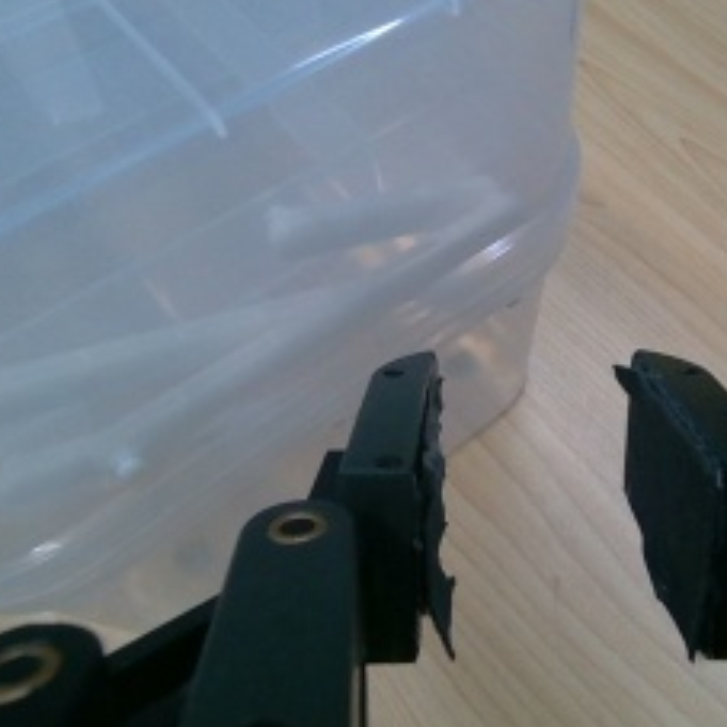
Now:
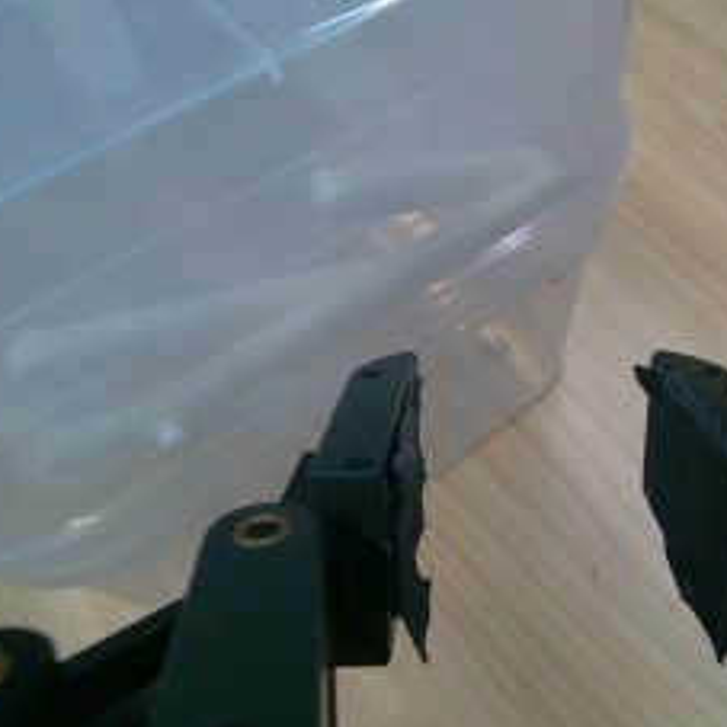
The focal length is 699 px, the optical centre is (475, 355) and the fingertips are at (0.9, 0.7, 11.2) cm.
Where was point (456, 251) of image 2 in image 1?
[411, 279]
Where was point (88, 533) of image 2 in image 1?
[50, 559]
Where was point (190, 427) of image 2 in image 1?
[149, 456]
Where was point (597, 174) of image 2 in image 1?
[549, 202]
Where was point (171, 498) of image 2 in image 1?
[134, 522]
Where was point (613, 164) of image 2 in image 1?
[564, 192]
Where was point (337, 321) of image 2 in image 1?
[295, 350]
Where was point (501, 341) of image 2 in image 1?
[462, 361]
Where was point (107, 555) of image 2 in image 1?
[71, 580]
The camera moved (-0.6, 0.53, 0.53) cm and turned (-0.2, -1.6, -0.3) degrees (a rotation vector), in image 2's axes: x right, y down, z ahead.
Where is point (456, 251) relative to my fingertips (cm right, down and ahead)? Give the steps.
In image 1: (411, 279)
Lens distortion: small
Without the rotation = (411, 279) rotated by (0.2, 1.6, 0.3) degrees = (431, 276)
Shift in x = 431 - 456 = -25 px
Pixels from centre = 431 - 475 = -44 px
Depth = (focal length * move right - pixels from centre * move ahead) / shift = (699 * (-0.6) - (-44) * 0.53) / (-25) = (-419.4 - (-23.32)) / (-25) = -396.08 / (-25) = 15.8 cm
Right of the camera = (x - centre x) * depth / focal length = (456 - 475) * 15.8 / 699 = -0.4 cm
Down from the camera = (y - centre y) * depth / focal length = (251 - 355) * 15.8 / 699 = -2.4 cm
From the fingertips = (right, down, depth) - fingertips = (-0.4, -2.4, 15.8) - (0.9, 0.7, 11.2) = (-1.3, -3.1, 4.6) cm
Would the fingertips close on that exact spot? no
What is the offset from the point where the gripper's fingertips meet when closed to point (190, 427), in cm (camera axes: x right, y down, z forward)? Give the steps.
In image 1: (149, 456)
Lens distortion: small
Without the rotation = (149, 456) rotated by (0.2, 1.6, 0.3) degrees = (172, 451)
Shift in y = 451 - 427 = 24 px
Pixels from centre = 451 - 355 = 96 px
Depth = (focal length * move down - pixels from centre * move ahead) / shift = (699 * 0.53 - 96 * 0.53) / 24 = (370.47 - 50.88) / 24 = 319.59 / 24 = 13.3 cm
Right of the camera = (x - centre x) * depth / focal length = (190 - 475) * 13.3 / 699 = -5.4 cm
Down from the camera = (y - centre y) * depth / focal length = (427 - 355) * 13.3 / 699 = 1.4 cm
From the fingertips = (right, down, depth) - fingertips = (-5.4, 1.4, 13.3) - (0.9, 0.7, 11.2) = (-6.3, 0.7, 2.1) cm
Would the fingertips close on that exact spot? no
